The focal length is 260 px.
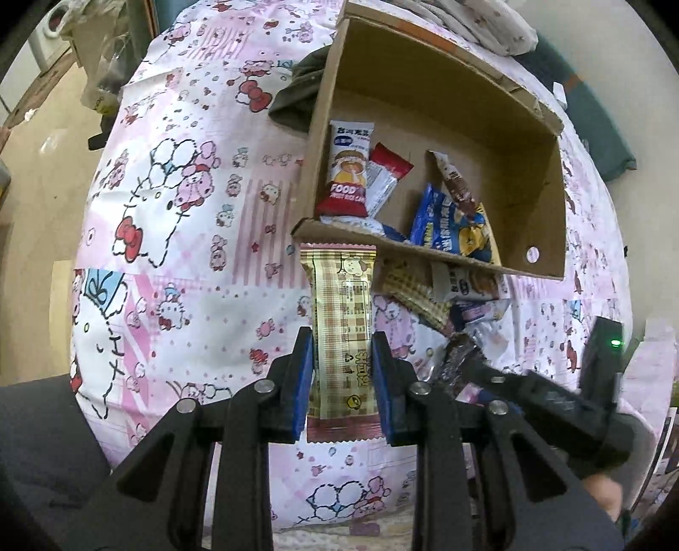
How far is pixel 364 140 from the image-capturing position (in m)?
0.224

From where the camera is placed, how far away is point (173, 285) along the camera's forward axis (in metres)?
0.181

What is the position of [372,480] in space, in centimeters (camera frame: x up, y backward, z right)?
(-19.2, -18.3, 2.9)

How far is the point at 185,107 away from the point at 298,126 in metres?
0.141

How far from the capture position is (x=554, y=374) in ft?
0.918

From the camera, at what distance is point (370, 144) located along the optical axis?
0.244 m

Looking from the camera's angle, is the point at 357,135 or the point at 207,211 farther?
the point at 357,135

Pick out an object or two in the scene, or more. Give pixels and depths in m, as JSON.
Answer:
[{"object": "pink cartoon bedsheet", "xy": [178, 237], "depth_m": 0.190}, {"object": "cardboard box", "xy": [539, 198], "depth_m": 0.245}, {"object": "red sachet", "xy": [387, 178], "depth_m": 0.237}, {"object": "red-and-white rice cake pack", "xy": [348, 169], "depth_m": 0.216}, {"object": "dark green cloth", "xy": [296, 98], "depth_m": 0.227}, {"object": "beige checked snack bar", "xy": [341, 305], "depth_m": 0.115}]

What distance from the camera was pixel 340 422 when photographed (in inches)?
4.06

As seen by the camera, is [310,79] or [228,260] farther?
[310,79]

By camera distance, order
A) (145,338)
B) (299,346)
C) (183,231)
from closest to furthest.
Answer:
(299,346), (145,338), (183,231)

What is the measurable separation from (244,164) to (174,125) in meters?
0.106

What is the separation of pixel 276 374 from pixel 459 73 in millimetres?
275

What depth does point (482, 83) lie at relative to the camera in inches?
6.99

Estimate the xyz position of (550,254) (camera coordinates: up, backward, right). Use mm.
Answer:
(20, -230, 242)

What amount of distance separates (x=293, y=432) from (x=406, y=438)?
0.109ft

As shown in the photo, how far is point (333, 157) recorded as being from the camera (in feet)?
0.716

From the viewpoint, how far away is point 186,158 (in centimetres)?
20.7
